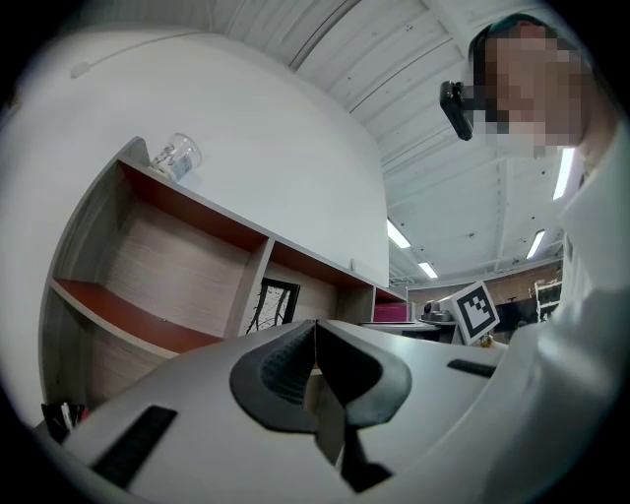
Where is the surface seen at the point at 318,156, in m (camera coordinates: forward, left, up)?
(0.604, -0.026, 0.422)

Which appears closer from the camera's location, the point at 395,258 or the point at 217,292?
the point at 217,292

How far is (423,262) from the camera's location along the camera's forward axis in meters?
2.695

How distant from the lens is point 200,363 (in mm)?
47

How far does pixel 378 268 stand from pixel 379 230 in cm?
22.0

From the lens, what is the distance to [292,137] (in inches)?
21.09

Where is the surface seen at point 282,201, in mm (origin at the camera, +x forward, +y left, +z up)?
(433, 93, 147)

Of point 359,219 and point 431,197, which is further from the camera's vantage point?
point 431,197

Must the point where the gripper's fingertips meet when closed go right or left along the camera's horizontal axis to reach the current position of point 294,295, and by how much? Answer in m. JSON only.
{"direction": "left", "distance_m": 0.045}

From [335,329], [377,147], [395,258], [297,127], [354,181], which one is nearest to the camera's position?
[335,329]

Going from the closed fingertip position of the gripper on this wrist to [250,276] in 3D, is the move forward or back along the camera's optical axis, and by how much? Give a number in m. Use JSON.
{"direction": "forward", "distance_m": 0.139}

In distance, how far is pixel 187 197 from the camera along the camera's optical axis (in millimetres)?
179

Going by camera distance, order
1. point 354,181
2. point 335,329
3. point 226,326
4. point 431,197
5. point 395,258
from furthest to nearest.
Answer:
point 395,258
point 431,197
point 354,181
point 226,326
point 335,329

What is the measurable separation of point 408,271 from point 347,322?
415.6 centimetres

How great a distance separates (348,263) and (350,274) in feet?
0.681

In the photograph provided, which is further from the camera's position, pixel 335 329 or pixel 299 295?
pixel 299 295

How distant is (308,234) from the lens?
465mm

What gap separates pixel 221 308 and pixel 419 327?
0.357 meters

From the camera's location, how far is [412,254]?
120.92 inches

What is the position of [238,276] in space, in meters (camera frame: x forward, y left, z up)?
(0.321, 0.171, -0.061)

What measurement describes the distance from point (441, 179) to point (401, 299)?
1987 millimetres

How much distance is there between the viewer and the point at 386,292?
44.1cm

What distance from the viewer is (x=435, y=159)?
128.7 cm

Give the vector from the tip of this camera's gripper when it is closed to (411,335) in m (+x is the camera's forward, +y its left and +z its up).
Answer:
(0.041, -0.116, -0.054)

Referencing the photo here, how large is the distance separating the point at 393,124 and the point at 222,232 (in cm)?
179.8

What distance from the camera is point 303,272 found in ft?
1.331

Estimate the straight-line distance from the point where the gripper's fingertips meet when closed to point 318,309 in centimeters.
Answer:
34.0
